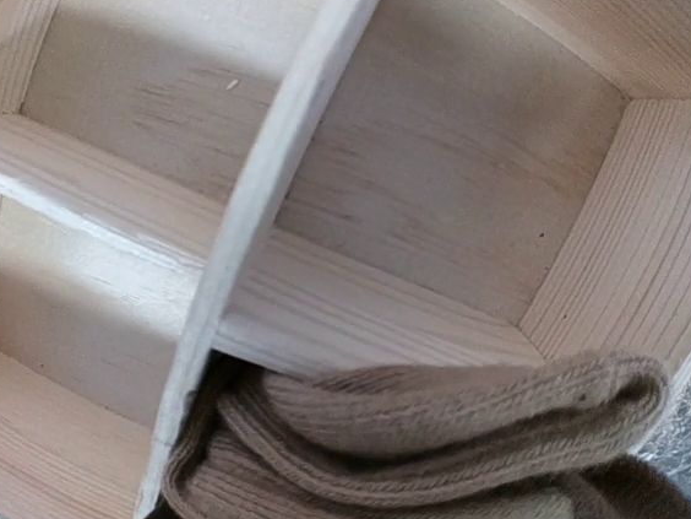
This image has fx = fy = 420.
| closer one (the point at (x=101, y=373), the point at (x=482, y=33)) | The point at (x=482, y=33). |
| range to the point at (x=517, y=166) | 93 mm. |
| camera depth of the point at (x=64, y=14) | 73 mm. |
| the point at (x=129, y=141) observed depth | 85 mm. |
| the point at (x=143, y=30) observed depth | 77 mm. |
